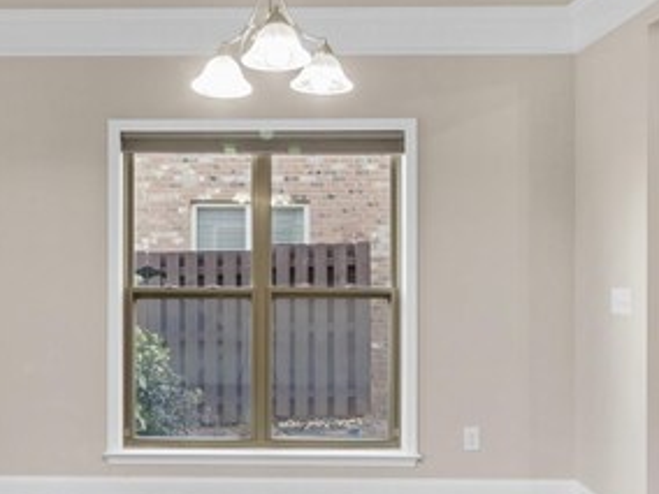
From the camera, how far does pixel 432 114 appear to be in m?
4.62

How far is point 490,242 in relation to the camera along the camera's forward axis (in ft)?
15.2

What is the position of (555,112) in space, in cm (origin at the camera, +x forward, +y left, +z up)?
(468, -123, 73)

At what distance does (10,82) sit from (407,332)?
2.61 metres

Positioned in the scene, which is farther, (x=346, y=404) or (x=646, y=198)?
(x=346, y=404)

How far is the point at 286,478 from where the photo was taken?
14.8ft

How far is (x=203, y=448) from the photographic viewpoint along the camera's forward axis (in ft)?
15.0

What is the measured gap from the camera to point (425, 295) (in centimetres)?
459

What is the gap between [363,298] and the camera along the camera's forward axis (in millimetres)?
4732

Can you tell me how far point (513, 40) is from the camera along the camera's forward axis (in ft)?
15.2

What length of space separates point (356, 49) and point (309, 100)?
1.21 ft

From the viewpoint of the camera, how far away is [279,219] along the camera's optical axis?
4699 millimetres

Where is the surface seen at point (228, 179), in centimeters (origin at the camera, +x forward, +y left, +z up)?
(466, 59, 38)

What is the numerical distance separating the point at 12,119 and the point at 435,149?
2.35m

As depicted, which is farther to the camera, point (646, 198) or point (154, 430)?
point (154, 430)

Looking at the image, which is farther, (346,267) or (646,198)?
(346,267)

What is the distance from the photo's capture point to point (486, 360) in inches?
182

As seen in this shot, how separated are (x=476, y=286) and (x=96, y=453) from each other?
231 centimetres

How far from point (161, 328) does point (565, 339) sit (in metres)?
2.26

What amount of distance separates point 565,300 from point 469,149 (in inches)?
38.7

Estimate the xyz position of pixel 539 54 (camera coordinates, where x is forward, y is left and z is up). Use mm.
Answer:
(4668, -1134, 1050)
